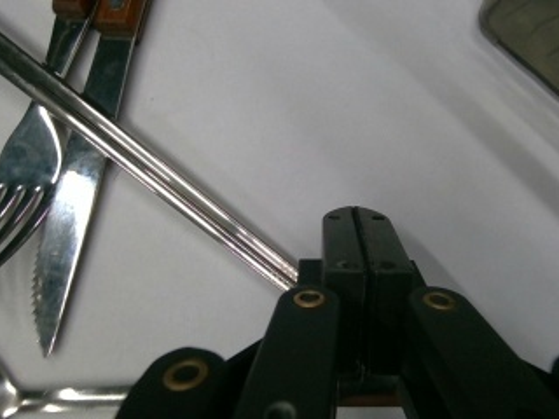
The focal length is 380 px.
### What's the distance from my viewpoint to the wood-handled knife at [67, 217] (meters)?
0.124

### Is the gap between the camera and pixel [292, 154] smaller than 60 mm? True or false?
false

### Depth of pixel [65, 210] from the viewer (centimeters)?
12.5

